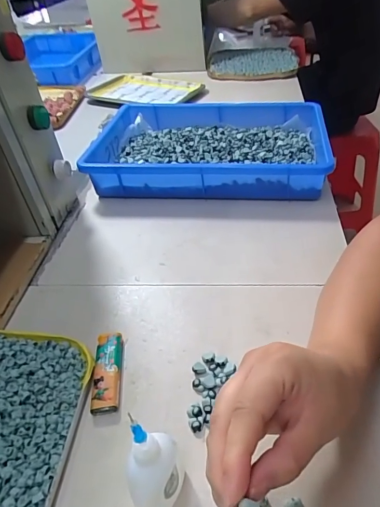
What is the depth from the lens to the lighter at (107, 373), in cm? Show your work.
Edge pixels: (110, 333), (103, 413)
Actual span parallel to the image plane ≈ 7.4 cm
Apparent span = √((110 - 103)² + (413 - 333)²) = 80 px
Focal length ≈ 370 px
Depth = focal length × actual span / apparent span = 370 × 7.4 / 80 = 34.2 cm
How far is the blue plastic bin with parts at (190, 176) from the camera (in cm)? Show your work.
Edge pixels: (77, 161), (335, 159)
Actual span parallel to the image plane ≈ 42.6 cm
Apparent span = √((335 - 77)² + (161 - 159)²) = 258 px
Depth = focal length × actual span / apparent span = 370 × 42.6 / 258 = 61.1 cm
